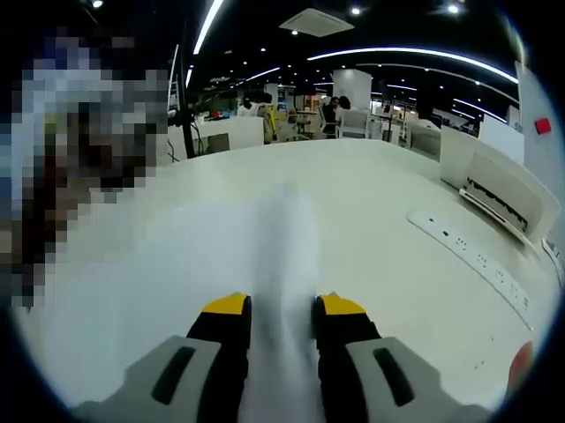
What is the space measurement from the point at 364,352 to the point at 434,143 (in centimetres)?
233.2

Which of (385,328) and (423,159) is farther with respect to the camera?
(423,159)

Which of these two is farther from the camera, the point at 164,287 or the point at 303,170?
the point at 303,170

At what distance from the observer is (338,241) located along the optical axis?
179mm

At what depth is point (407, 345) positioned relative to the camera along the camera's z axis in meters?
0.08

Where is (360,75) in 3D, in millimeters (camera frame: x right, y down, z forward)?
(2671, -4766, 4652)

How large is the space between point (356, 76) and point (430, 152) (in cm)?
507.2

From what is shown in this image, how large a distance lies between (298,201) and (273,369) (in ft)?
0.65

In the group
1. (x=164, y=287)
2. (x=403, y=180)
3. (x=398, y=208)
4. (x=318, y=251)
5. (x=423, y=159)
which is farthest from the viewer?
(x=423, y=159)

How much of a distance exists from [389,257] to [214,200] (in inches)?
8.96

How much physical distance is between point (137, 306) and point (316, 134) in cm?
448.6

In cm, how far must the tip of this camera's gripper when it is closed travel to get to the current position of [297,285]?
0.5

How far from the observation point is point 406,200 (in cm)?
25.4

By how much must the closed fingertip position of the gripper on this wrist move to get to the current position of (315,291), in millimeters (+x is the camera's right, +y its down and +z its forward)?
(13, 3, 3)

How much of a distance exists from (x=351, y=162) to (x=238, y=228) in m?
0.33

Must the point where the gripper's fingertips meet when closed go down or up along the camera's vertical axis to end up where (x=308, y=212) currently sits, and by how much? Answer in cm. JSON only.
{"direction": "up", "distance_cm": 5.6}

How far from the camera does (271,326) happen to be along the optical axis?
10.5cm

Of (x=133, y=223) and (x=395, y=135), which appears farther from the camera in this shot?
(x=395, y=135)

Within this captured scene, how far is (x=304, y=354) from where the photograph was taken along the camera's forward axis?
3.49 inches

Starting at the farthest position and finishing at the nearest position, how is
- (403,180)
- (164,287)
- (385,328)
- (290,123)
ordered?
(290,123) → (403,180) → (164,287) → (385,328)

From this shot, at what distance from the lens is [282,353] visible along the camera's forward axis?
0.09 meters

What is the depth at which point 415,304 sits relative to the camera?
10.9 cm

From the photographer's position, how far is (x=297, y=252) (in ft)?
0.54

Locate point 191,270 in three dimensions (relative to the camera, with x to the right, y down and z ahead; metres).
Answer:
(-0.081, 0.050, 0.144)

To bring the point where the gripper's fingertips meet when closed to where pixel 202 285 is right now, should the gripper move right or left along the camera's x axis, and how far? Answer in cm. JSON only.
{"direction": "left", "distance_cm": 7.6}

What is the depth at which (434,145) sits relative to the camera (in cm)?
146.1

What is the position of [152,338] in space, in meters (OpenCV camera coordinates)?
(-0.093, 0.089, 0.084)
